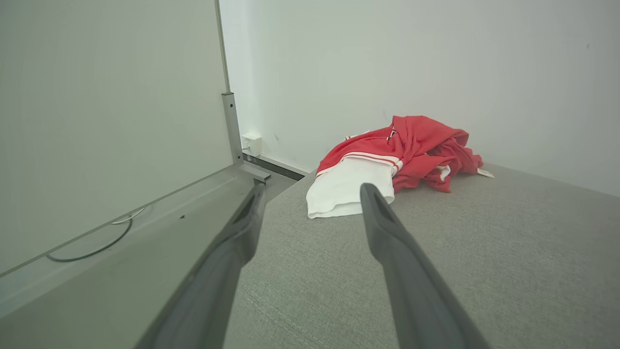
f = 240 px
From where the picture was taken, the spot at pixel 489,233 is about 28.7cm away.
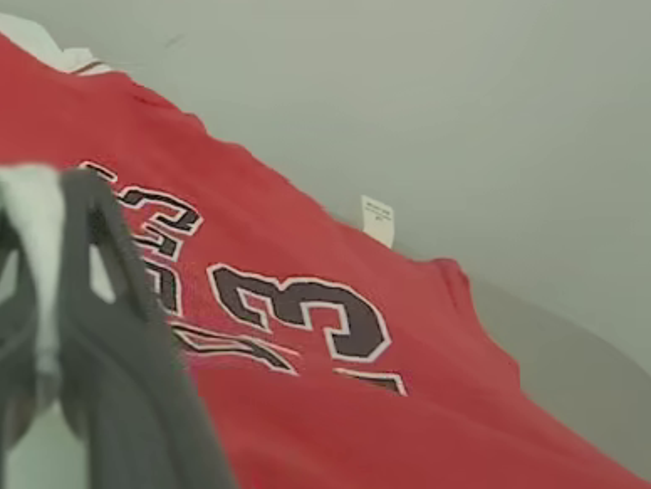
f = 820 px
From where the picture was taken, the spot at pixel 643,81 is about 78.4cm away.
